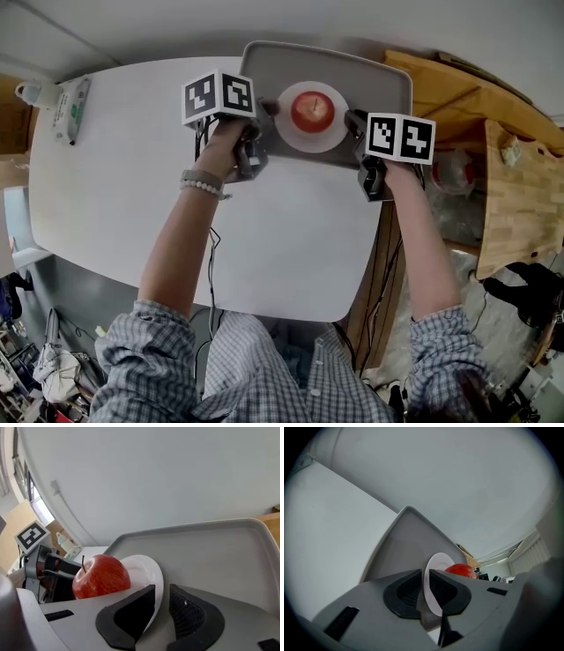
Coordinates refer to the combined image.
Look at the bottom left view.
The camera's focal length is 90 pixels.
What's the z-distance of pixel [121, 491] from the camera (millimeters)? No need to be exact. Answer: around 367 mm
Check whether the distance from the camera to the tray located at [231, 549] is below 200 mm. Answer: yes
Pick the farther one: pixel [95, 489] or pixel [192, 456]. Answer: pixel [95, 489]
I need to know if pixel [217, 487] is closer than 100 mm to the camera. Answer: no
Please report the distance between the lens and pixel [161, 482]. (Unit: millimeters) No need to be exact. Answer: around 278 mm
dist pixel [84, 535] to the tray located at [231, 549] (millimeters)? No need to be exact. Answer: around 947 mm
Let me check the distance from pixel [161, 482] to pixel [121, 491]. (Unit: millimeters) No need to be exact. Answer: around 173 mm
